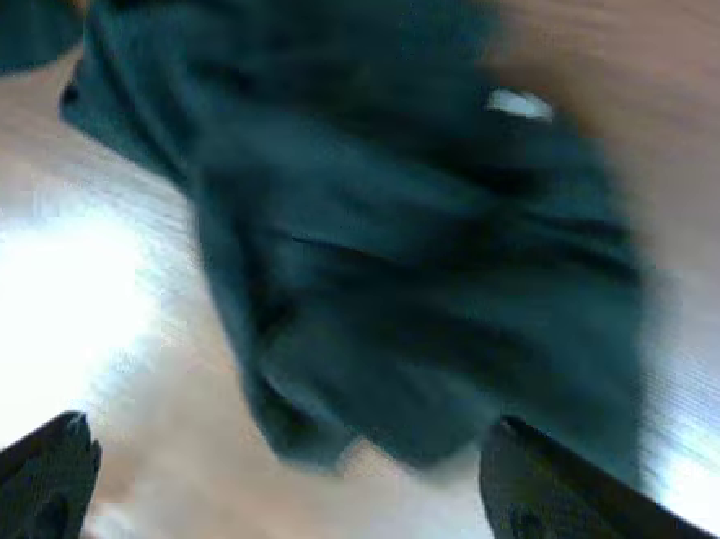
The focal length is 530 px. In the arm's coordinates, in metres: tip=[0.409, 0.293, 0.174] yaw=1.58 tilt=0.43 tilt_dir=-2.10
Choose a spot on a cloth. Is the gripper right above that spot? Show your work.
Cloth: pixel (419, 254)
Where the gripper would land: (421, 252)
Error right in the picture ≈ -0.001 m
Error up in the picture ≈ -0.001 m
Picture right, in the arm's axes = (cos(yaw), sin(yaw)) = (cos(1.58), sin(1.58)) = (-0.009, 1.000)
Picture up, in the arm's axes = (-sin(yaw), cos(yaw)) = (-1.000, -0.009)
Move = error right * picture right + error up * picture up = -0.001 * (-0.009, 1.000) + (-0.001) * (-1.000, -0.009) = (0.001, -0.001) m
Target = tip + move = (0.409, 0.293) + (0.001, -0.001) = (0.410, 0.292) m
Length of the move = sqrt(0.001^2 + (-0.001)^2) = 0.001 m
Lined up (within 0.02 m)? 0.001 < 0.02, so yes
